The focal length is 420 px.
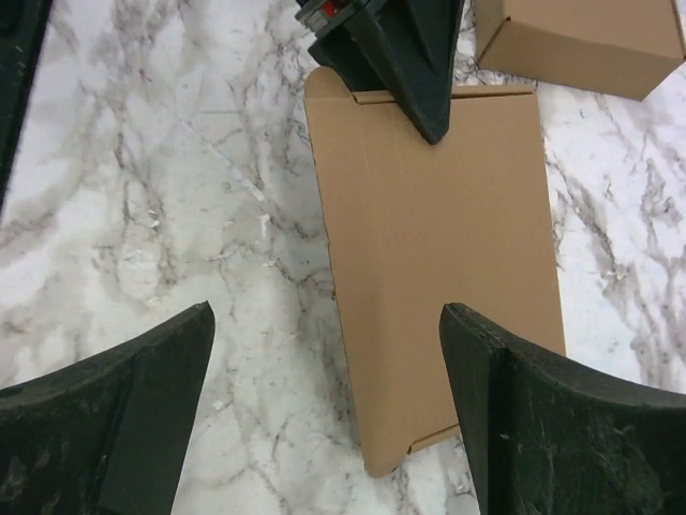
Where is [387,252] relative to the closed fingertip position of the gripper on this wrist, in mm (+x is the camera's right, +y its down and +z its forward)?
(29, -22, 75)

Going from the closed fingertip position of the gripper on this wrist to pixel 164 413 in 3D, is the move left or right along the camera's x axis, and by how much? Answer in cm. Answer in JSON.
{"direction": "left", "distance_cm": 3.9}

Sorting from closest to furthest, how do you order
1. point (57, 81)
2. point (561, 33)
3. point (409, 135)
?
1. point (409, 135)
2. point (57, 81)
3. point (561, 33)

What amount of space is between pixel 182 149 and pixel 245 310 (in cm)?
13.4

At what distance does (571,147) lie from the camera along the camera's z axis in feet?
1.274

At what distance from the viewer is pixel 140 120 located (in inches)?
12.63

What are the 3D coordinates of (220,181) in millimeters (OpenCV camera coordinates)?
(-94, -58, 317)

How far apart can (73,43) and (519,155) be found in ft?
1.139

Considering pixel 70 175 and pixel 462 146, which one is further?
pixel 70 175

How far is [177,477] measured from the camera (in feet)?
0.382

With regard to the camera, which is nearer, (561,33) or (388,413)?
(388,413)

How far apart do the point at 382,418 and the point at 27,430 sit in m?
0.190

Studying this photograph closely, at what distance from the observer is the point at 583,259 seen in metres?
0.355

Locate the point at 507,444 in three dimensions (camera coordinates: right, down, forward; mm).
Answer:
(36, 41, 93)

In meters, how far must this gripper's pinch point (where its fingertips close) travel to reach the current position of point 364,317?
0.074

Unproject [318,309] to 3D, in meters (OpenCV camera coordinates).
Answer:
(-0.019, 0.036, 0.302)

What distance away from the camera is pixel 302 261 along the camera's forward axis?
310 mm

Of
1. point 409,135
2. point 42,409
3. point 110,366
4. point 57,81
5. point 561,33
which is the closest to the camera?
point 42,409

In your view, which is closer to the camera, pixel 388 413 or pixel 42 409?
pixel 42 409

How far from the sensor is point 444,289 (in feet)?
0.787

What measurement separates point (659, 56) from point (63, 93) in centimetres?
50.2

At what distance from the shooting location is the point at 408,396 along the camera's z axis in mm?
234

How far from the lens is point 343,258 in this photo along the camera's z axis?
213 mm

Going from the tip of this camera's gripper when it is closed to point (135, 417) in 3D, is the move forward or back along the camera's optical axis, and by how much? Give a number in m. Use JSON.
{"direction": "back", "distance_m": 0.056}

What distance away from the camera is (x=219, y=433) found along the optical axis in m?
0.267

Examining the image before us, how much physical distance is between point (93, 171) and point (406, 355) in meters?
0.255

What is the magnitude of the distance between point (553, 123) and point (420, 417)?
1.007ft
